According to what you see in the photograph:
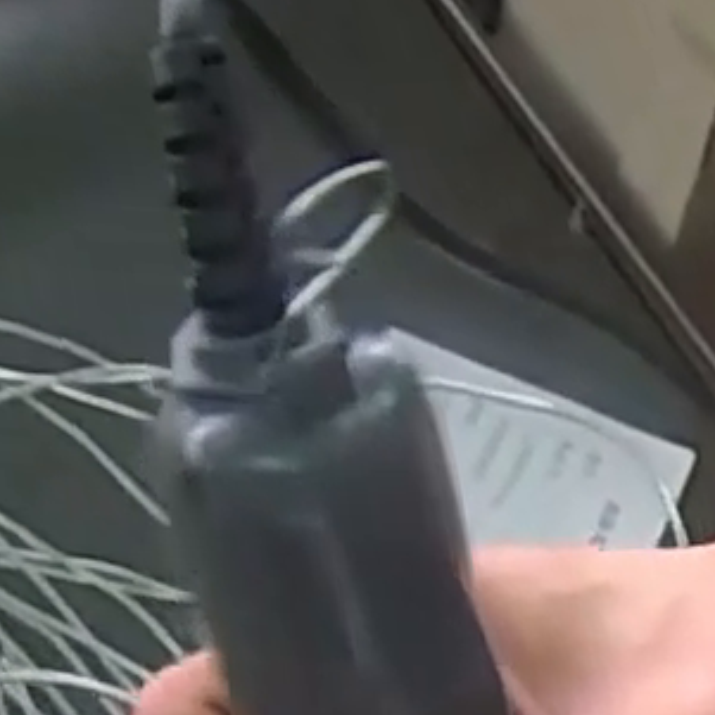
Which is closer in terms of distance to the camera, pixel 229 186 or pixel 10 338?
pixel 229 186

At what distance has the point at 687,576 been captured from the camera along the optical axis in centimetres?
25.8

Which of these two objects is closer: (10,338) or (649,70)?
(10,338)

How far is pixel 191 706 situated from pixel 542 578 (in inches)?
2.24

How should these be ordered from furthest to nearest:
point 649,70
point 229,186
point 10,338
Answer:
1. point 649,70
2. point 10,338
3. point 229,186

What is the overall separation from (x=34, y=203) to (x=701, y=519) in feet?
0.81

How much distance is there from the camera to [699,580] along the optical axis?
0.26 meters

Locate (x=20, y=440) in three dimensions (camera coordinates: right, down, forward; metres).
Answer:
(-0.083, 0.020, 0.412)

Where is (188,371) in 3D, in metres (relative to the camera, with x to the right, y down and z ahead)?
(-0.021, 0.002, 0.202)

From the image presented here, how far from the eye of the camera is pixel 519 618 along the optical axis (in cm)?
24.9

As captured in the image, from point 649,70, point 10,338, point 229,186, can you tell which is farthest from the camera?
point 649,70

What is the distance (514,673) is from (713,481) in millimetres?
277

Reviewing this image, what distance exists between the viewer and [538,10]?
592 millimetres

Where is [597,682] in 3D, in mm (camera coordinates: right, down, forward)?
(35, 47, 241)

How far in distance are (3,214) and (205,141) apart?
391mm

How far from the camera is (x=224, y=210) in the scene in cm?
19.5

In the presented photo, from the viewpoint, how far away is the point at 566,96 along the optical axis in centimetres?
58.8

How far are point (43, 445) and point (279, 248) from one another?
22.9cm

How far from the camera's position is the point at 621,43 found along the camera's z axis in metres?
0.54

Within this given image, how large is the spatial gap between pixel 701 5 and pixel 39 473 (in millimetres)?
239

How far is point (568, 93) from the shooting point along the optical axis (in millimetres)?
588

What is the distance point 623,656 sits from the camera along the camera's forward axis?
24.4 centimetres
